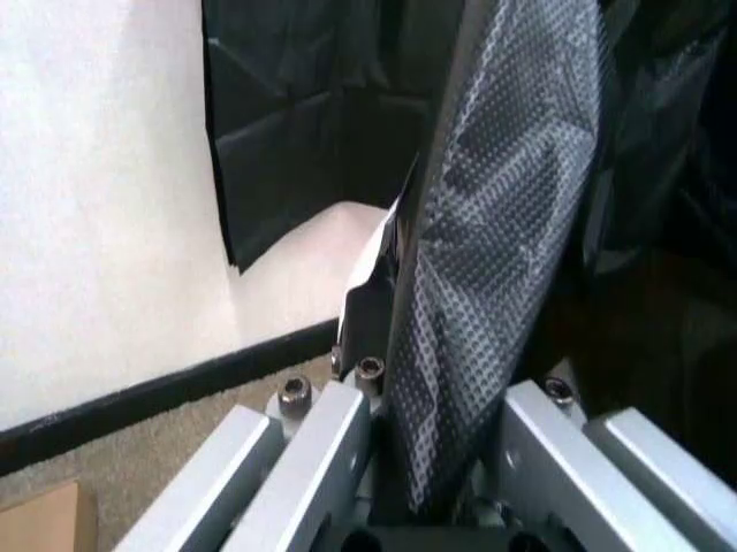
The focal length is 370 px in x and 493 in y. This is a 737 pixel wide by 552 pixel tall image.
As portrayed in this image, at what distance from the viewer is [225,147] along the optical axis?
0.329 metres

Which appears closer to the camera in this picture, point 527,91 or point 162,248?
point 527,91

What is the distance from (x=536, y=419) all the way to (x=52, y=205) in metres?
0.423

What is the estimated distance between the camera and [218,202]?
35.9cm

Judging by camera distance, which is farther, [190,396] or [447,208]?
[190,396]

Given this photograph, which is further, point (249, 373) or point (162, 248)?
point (249, 373)

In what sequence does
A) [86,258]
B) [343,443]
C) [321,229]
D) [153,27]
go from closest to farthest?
[343,443] → [153,27] → [86,258] → [321,229]

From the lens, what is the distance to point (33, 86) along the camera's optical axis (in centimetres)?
29.8

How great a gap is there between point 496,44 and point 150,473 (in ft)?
1.794

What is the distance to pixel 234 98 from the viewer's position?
0.315 m

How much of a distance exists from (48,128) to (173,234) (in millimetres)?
124

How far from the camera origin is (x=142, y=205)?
376 mm

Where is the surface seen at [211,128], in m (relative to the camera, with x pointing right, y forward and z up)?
(-0.132, 0.318, 0.096)

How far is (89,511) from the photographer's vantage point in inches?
16.38

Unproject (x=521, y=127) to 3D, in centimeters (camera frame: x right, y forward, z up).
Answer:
(3.2, 7.6, 2.3)

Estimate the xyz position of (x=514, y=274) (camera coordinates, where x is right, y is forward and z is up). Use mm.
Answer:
(30, 76, 1)

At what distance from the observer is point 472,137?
0.248 feet

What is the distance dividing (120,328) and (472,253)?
1.537 ft

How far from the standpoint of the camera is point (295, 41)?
1.082 feet

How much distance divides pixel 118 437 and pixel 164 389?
0.075m

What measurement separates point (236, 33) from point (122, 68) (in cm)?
11.2

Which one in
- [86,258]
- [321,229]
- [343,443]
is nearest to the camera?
[343,443]

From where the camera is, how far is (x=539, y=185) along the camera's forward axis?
0.251 feet
